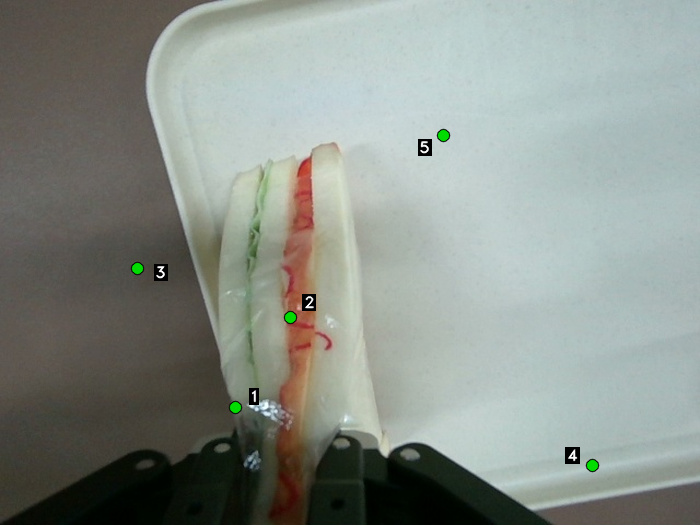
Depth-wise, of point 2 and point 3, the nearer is point 2.
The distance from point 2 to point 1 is 3.1 cm.
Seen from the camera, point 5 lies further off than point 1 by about 7.2 cm.
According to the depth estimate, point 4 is 23.4 cm from the camera.
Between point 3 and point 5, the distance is 16.3 cm.
